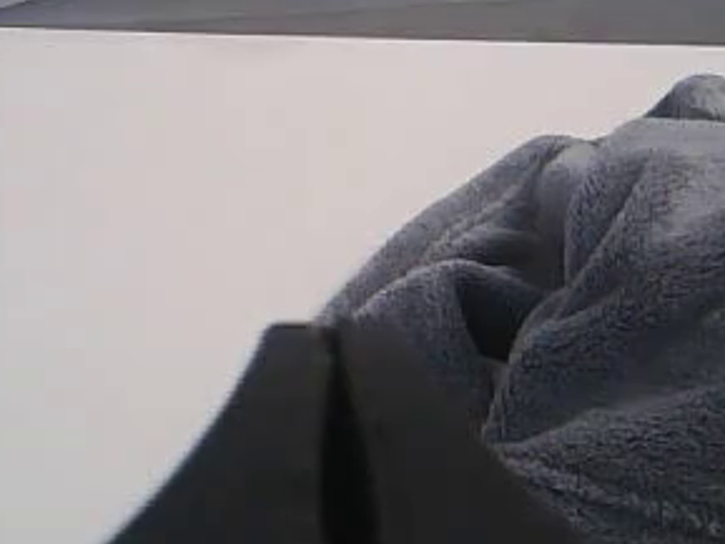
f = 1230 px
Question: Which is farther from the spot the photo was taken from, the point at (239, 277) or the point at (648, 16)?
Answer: The point at (648, 16).

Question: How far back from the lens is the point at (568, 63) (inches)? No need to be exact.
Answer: 26 inches.

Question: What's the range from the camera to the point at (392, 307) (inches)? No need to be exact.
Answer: 16 inches.

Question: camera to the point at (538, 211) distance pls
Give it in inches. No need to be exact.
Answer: 19 inches.

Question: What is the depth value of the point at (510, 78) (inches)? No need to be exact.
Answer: 26 inches.

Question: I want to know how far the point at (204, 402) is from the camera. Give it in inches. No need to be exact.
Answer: 17 inches.

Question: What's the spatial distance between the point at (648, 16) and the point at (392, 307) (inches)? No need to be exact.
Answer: 33 inches.

